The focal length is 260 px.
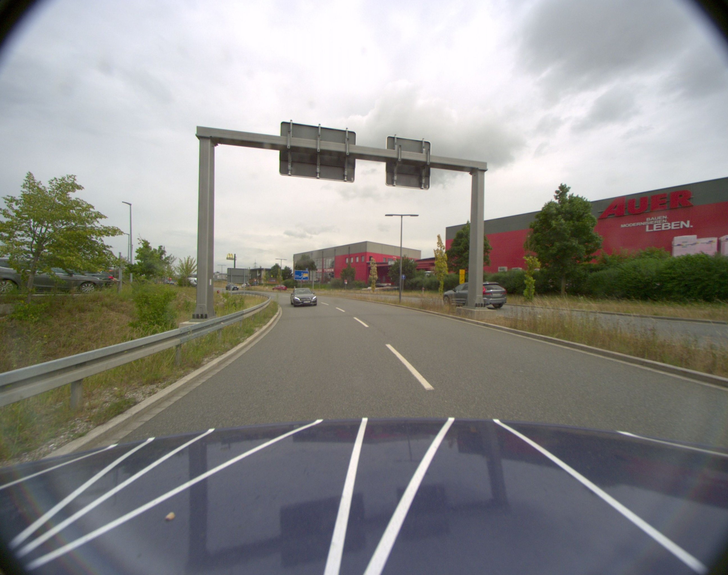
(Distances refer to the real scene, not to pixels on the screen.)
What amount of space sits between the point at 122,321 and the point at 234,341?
7199mm

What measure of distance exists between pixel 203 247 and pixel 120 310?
663 centimetres

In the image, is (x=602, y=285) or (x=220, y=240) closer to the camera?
(x=220, y=240)

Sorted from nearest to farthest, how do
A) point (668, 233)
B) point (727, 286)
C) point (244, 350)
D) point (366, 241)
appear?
point (244, 350)
point (727, 286)
point (668, 233)
point (366, 241)

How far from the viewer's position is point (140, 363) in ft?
13.2

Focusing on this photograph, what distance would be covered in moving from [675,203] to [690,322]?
2900 cm

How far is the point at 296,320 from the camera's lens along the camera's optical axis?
1303cm

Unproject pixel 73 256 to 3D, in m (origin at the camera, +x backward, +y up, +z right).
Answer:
(-8.89, 1.18, -10.16)

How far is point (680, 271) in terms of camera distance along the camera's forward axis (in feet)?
49.8

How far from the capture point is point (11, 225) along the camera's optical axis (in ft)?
29.5

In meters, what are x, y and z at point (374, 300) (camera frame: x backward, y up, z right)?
(-23.17, -0.96, 0.80)

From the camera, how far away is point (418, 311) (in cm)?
1419

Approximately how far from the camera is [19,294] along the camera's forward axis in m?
9.14

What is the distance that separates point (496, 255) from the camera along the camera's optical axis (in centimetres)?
4015

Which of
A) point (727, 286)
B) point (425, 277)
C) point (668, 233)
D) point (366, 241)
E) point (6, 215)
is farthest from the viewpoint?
point (366, 241)

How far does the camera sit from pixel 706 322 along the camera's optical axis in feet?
29.4

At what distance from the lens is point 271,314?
14.5m

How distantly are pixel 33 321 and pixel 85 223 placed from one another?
11.9ft

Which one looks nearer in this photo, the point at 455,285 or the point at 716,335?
the point at 716,335

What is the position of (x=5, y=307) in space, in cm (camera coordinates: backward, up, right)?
(-868, -58, -1223)

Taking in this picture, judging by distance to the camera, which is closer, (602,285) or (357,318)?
(357,318)

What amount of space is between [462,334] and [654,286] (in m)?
17.4

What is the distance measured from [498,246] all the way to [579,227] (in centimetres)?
1837
